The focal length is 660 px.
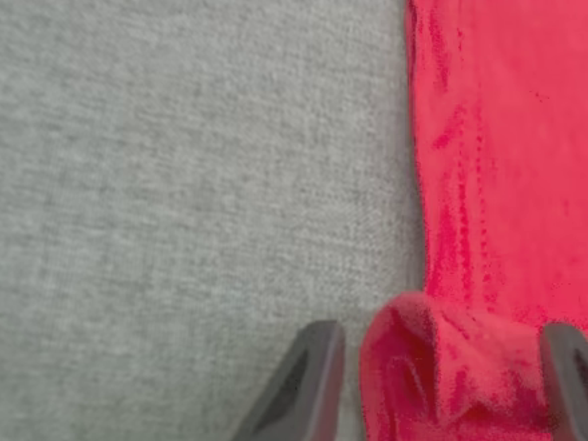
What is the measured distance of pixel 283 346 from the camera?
0.12 meters

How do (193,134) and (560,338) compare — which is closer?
(560,338)

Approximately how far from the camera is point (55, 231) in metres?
0.12

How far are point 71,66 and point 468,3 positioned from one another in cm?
8.9

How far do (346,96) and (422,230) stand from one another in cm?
3.3

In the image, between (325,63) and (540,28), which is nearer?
(325,63)

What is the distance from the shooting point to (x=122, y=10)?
13.9cm

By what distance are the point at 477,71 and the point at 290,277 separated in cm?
6.9

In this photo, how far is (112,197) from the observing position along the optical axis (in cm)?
12.3

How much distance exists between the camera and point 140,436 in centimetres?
10.7

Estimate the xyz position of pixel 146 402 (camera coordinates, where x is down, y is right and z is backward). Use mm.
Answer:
(29, -23, -110)

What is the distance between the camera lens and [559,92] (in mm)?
158

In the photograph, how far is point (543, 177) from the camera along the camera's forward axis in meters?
0.14

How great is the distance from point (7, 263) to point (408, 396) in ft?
0.23

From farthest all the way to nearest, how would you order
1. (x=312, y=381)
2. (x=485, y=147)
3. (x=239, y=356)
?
(x=485, y=147)
(x=239, y=356)
(x=312, y=381)

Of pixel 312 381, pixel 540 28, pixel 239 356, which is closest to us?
pixel 312 381

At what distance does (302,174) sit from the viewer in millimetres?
131

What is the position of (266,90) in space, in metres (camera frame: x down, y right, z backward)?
(-0.025, -0.005, -0.138)

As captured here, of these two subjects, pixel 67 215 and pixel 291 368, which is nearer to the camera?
pixel 291 368

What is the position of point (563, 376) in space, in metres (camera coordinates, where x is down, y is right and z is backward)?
(0.022, 0.038, -0.086)

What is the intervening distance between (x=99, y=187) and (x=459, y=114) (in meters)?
0.07

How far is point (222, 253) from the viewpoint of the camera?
0.12m

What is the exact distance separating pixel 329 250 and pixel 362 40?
0.05m
